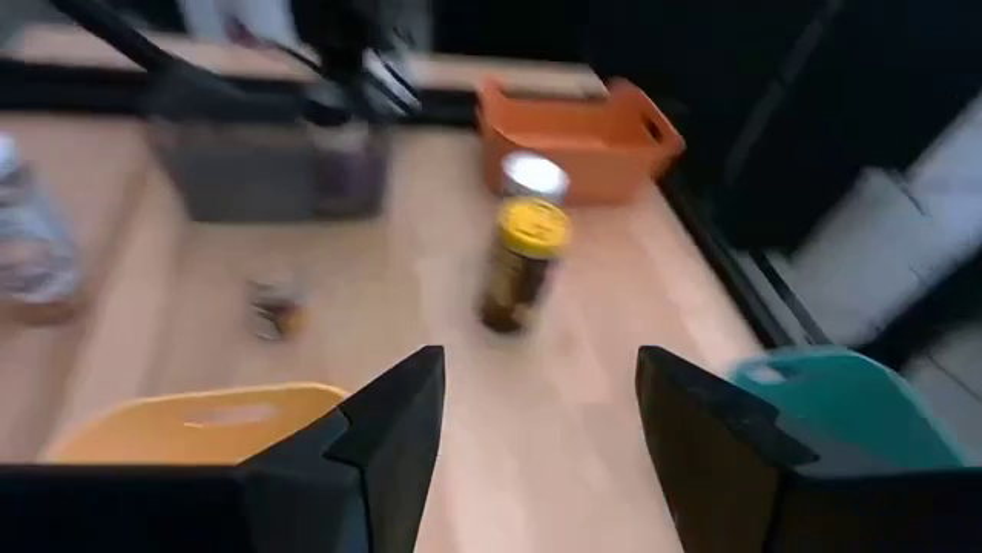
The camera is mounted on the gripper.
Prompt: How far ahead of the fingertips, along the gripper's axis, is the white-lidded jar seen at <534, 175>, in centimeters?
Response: 29.1 centimeters

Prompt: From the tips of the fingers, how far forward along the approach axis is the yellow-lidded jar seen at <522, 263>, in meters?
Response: 0.235 meters

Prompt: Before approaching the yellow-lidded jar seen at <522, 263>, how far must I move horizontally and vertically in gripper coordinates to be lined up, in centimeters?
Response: 0.8 centimeters to the right; 5.7 centimeters down

